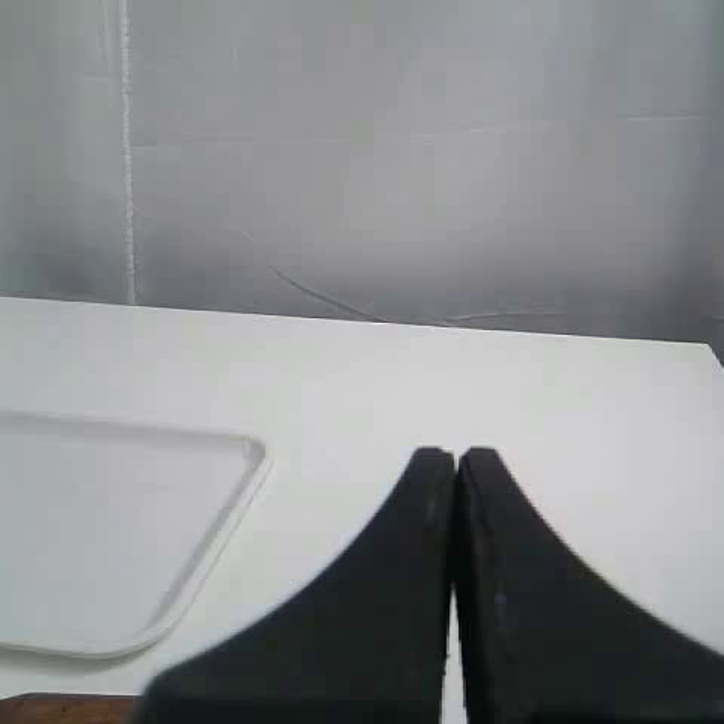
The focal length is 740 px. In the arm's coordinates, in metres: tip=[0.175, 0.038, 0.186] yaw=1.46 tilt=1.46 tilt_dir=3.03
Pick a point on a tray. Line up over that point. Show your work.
Tray: pixel (101, 521)
Where the gripper would land: below the picture
Gap right in the picture: about -0.190 m
Gap up in the picture: about 0.250 m
Picture right, in the arm's axes = (cos(yaw), sin(yaw)) = (cos(1.46), sin(1.46)) = (0.111, 0.994)
Picture up, in the arm's axes = (-sin(yaw), cos(yaw)) = (-0.994, 0.111)
Move = gap right * picture right + gap up * picture up = -0.190 * (0.111, 0.994) + 0.250 * (-0.994, 0.111) = (-0.270, -0.161) m
New position = tip + move = (0.175, 0.038) + (-0.270, -0.161) = (-0.095, -0.123) m
Distance to move = sqrt((-0.270)^2 + (-0.161)^2) = 0.314 m
Lined up before moving (within 0.02 m)? 0.314 >= 0.02, so no
